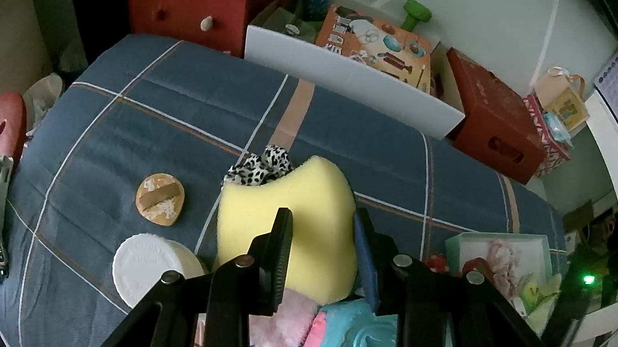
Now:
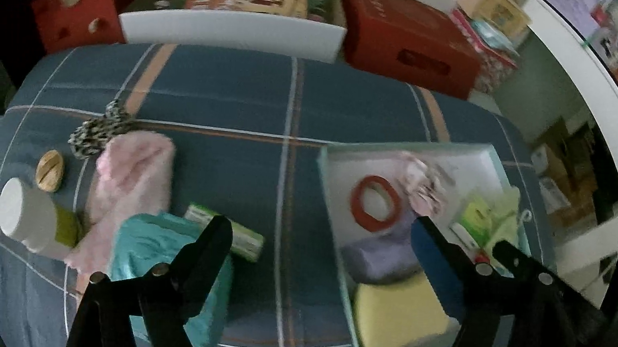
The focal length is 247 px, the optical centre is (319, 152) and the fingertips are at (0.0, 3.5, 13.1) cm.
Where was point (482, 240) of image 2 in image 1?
[529, 311]
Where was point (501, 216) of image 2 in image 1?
[545, 295]
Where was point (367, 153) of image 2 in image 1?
[476, 238]
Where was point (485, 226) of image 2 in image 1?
[533, 300]
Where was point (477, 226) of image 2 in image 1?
[529, 300]
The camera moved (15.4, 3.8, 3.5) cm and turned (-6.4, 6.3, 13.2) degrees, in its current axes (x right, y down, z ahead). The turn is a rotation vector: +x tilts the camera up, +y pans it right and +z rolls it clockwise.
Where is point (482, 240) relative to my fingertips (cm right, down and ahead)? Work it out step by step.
In image 1: (529, 311)
Lens distortion: too large to triangulate
Depth by eye ≈ 24.3 cm
Right of the camera ≈ 20.2 cm
Down from the camera ≈ 11.0 cm
Offset = (right, down, depth) - fingertips = (20.2, 11.0, 24.3) - (0.0, 3.5, 13.1) = (20.2, 7.5, 11.2) cm
Would the fingertips close on that exact spot? no
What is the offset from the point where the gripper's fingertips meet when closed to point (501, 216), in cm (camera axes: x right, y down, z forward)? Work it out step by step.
In image 1: (545, 295)
Lens distortion: too large to triangulate
Depth by eye ≈ 23.4 cm
Right of the camera ≈ 22.2 cm
Down from the camera ≈ 7.8 cm
Offset = (right, down, depth) - fingertips = (22.2, 7.8, 23.4) - (0.0, 3.5, 13.1) = (22.2, 4.3, 10.3) cm
Would the fingertips close on that exact spot? no
